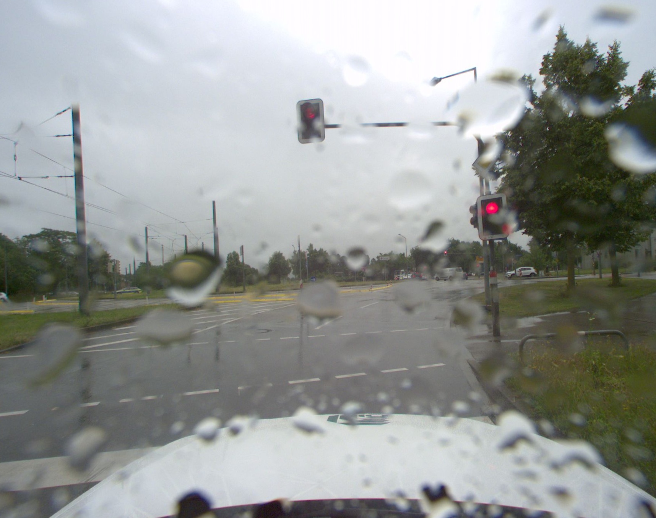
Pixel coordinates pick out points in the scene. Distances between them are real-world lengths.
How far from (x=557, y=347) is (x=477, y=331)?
3677 mm

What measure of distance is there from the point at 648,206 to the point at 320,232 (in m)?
24.5

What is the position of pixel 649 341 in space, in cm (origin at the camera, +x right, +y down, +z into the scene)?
(492, 124, 528)

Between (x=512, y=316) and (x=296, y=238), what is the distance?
12934 millimetres

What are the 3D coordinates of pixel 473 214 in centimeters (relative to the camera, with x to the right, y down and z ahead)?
(345, -102, 857)

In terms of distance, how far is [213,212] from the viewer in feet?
119

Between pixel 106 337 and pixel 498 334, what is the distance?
9824 mm

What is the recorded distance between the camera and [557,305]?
1290 cm

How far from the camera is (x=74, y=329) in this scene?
10.5 meters

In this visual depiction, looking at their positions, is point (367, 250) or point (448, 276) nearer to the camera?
point (367, 250)

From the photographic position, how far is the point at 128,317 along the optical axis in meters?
13.2

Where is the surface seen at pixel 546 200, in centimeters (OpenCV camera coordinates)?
(895, -233, 1464)

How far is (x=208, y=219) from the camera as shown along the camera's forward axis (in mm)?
35887

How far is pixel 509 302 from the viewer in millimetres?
14667

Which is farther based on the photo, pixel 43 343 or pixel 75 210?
pixel 75 210

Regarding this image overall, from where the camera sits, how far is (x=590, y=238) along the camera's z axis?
25819mm

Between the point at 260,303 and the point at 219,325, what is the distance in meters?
8.22

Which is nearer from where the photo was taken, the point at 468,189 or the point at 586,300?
the point at 468,189

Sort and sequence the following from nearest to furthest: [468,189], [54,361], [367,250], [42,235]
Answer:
1. [54,361]
2. [468,189]
3. [367,250]
4. [42,235]

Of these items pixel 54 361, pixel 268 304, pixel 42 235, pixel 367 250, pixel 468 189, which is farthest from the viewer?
pixel 42 235

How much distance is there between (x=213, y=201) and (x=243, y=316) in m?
24.5

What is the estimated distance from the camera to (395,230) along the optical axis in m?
45.2

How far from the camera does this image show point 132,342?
908cm
